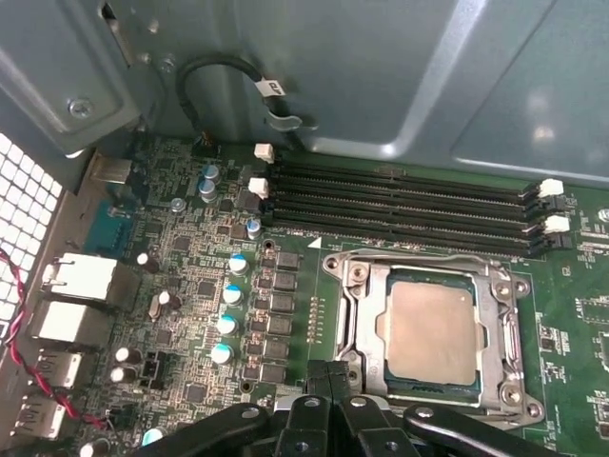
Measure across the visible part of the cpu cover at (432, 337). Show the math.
Real size ~ 8.3 cm
Endpoints: (336, 332), (520, 343)
Size in pixels = sqrt((520 - 336)**2 + (343 - 332)**2) = 184 px
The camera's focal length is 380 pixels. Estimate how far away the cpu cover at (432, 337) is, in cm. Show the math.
Distance = focal length * real size / size in pixels = 380 * 8.3 / 184 = 17.1 cm
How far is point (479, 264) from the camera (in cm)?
18.7
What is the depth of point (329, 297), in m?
0.180
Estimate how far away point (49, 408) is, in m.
0.144
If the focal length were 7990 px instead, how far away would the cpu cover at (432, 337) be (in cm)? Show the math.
Distance = focal length * real size / size in pixels = 7990 * 8.3 / 184 = 360.4 cm
